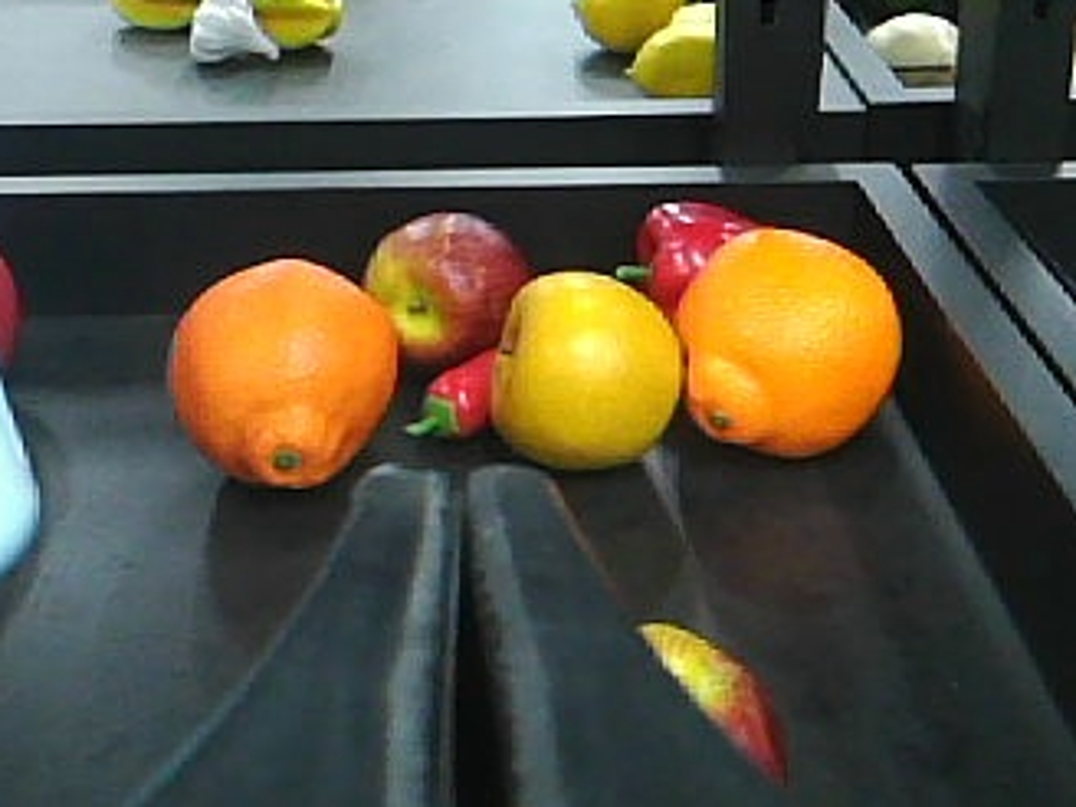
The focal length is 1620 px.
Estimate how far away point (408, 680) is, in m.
0.087
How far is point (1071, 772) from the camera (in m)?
0.519
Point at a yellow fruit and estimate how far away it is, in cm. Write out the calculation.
Position in the image: (592, 365)
Edges: (585, 273), (585, 470)
Apparent size = 470 - 273 = 197 px
True size ~ 8.2 cm
Distance from the camera = focal length * true size / apparent size = 1620 * 8.2 / 197 = 67.4 cm
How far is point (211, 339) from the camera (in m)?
0.668
